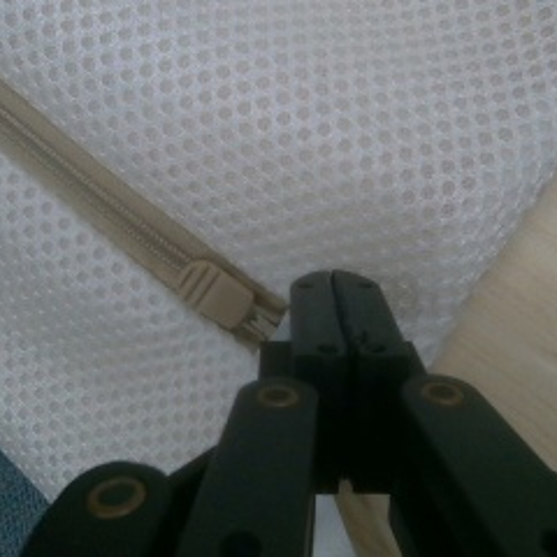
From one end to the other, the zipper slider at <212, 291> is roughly 2.1 cm.
